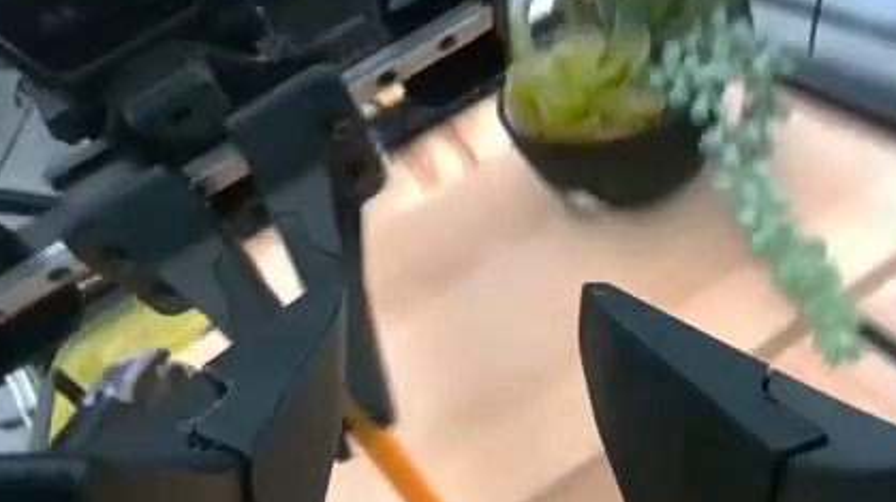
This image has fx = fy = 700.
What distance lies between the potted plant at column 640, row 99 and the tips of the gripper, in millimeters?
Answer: approx. 211 mm
